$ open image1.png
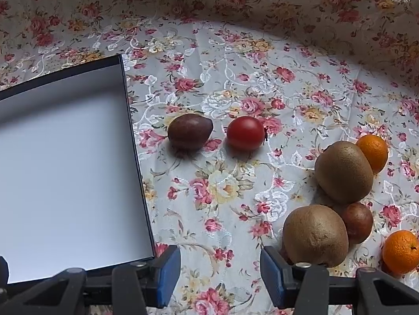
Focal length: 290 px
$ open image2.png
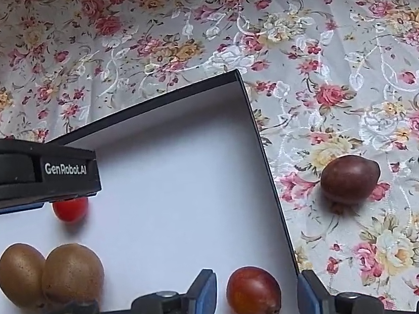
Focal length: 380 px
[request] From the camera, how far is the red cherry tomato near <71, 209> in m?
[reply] about 0.280 m
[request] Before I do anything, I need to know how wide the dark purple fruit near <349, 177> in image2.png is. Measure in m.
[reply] about 0.038 m
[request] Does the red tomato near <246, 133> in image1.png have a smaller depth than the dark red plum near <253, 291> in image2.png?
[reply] no
